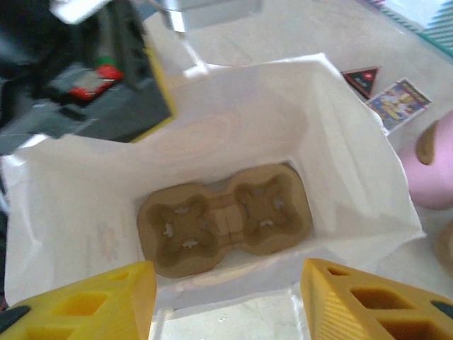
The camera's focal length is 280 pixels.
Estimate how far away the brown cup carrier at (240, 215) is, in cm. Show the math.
Actual size ≈ 21.7 cm
Endpoints: (141, 241), (306, 199)
Size in pixels = √((306 - 141)² + (241 - 199)²) = 170 px
Depth = focal length × actual size / size in pixels = 280 × 21.7 / 170 = 35.7 cm
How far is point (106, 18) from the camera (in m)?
0.11
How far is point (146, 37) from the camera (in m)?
0.16
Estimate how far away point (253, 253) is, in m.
0.36
